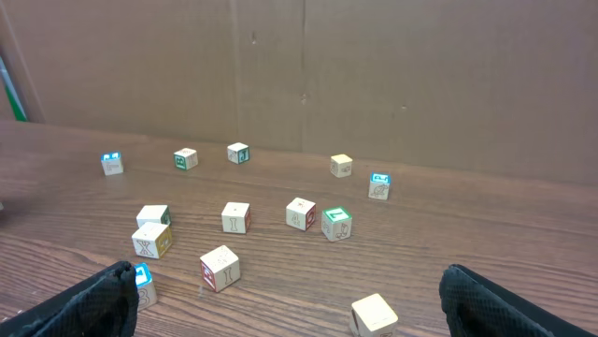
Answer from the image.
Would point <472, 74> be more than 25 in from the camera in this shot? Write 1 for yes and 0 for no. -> 0
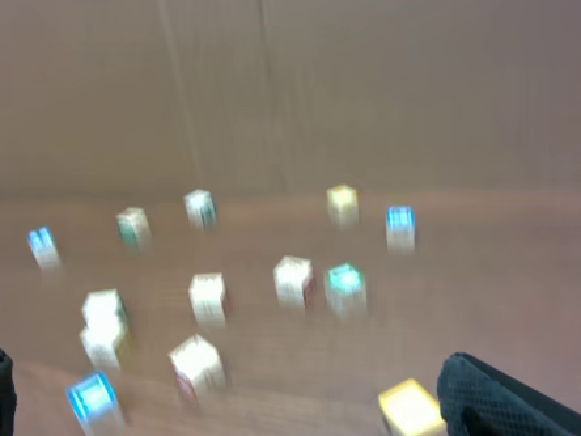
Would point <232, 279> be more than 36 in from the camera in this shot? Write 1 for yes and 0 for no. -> 0
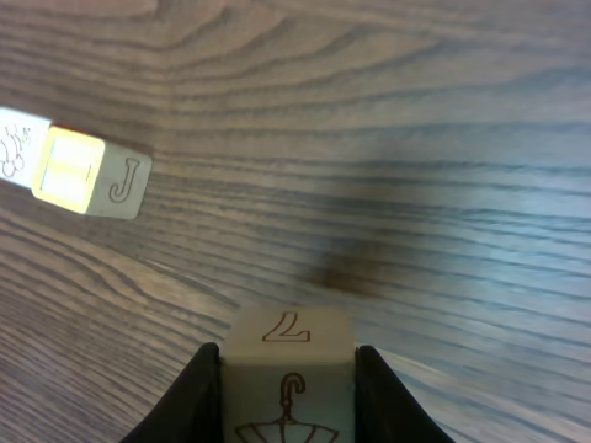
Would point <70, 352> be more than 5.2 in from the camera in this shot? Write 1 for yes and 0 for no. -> 1
